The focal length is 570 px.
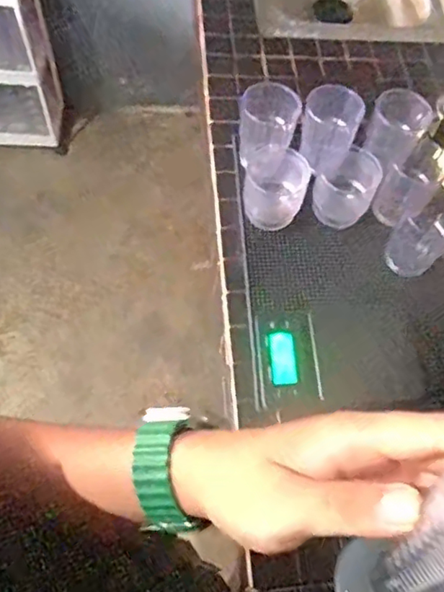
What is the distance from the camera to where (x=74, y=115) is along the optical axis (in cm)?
211.7

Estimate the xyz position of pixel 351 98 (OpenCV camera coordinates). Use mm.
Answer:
(186, -284, 809)

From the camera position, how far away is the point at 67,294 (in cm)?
175.3

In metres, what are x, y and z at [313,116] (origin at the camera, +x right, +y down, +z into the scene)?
(0.128, -0.251, 0.789)

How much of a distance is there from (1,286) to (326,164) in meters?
1.279

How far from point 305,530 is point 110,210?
1.768 metres

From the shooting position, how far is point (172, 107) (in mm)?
2131

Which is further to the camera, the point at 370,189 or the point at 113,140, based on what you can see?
the point at 113,140

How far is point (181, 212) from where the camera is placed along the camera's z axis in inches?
73.77

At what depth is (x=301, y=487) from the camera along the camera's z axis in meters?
0.230

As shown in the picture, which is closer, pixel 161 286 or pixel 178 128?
pixel 161 286

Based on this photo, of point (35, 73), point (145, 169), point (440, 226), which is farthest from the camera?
point (145, 169)

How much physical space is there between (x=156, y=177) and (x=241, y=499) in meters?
1.793

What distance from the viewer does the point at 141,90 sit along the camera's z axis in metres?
2.114

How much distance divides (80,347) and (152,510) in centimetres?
146.6

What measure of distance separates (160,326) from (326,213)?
1.019m

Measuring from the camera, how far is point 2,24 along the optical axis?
5.381 feet

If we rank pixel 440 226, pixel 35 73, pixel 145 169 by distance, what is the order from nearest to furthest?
pixel 440 226 < pixel 35 73 < pixel 145 169

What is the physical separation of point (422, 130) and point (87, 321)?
1216 mm

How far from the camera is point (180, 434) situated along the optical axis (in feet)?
0.979

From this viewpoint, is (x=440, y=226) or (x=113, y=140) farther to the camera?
(x=113, y=140)

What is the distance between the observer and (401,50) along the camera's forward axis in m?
1.038

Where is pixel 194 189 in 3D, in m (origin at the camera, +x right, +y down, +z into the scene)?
(-0.091, -0.357, 1.916)
